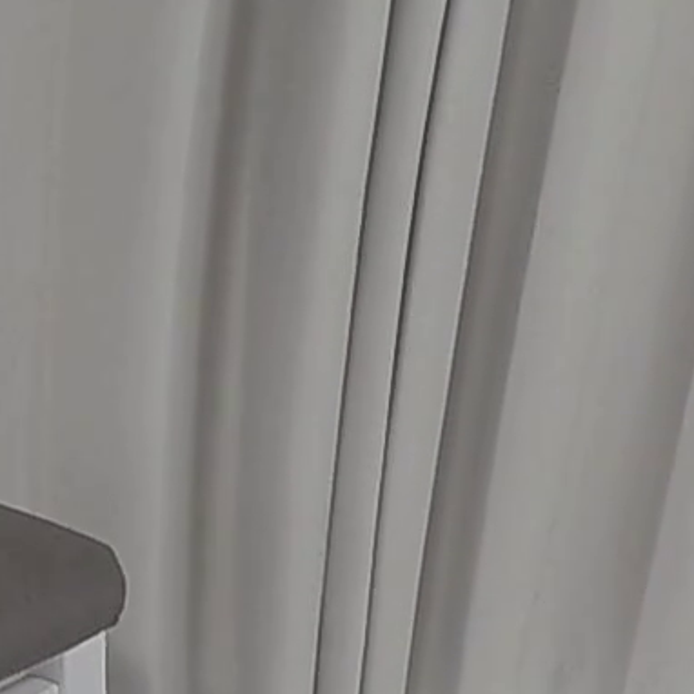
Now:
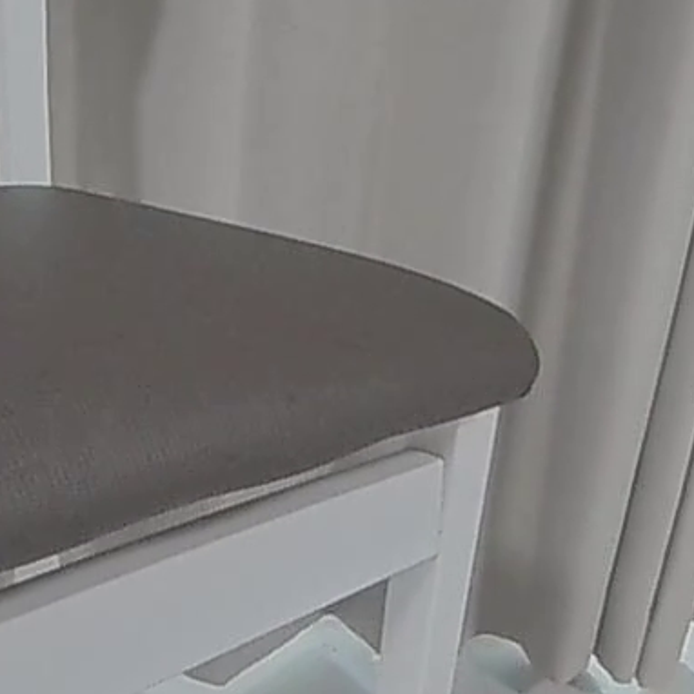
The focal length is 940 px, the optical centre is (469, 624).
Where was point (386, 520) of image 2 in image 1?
out of view
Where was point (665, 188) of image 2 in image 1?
[313, 353]
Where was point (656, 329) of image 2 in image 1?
[321, 485]
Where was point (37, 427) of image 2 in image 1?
out of view
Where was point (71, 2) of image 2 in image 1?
out of view
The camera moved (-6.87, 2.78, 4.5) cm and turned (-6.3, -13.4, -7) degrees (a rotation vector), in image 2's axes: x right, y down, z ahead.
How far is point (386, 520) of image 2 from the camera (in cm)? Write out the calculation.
Match in image 1: out of view, so can't triangulate
Estimated depth: about 33.1 cm
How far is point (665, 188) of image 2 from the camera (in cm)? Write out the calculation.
Match in image 1: (313, 353)
Lens distortion: too large to triangulate
Estimated depth: about 63.6 cm
